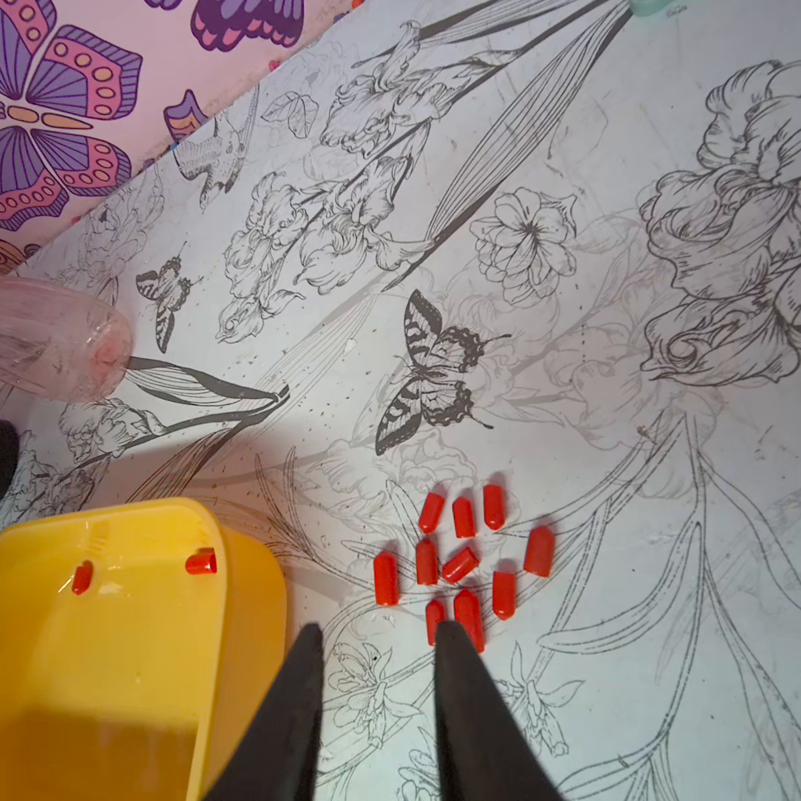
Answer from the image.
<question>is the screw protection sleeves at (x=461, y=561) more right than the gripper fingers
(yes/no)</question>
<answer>Yes</answer>
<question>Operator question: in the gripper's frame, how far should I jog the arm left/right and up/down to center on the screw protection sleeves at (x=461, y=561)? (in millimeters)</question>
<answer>right: 37 and down: 72</answer>
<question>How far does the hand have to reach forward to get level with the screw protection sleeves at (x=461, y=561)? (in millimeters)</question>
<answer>93</answer>
